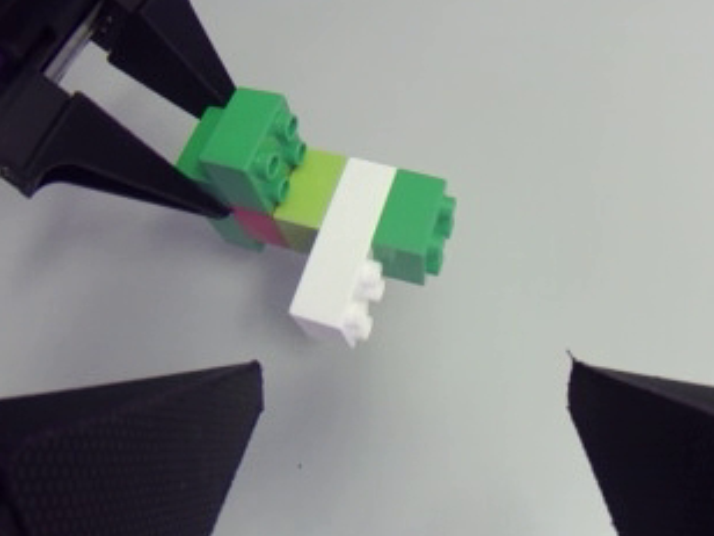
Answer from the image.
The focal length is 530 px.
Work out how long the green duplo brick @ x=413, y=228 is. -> 3.8 centimetres
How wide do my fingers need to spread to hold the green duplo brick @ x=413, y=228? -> 2.4 centimetres
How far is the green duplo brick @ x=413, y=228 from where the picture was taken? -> 18.2 centimetres
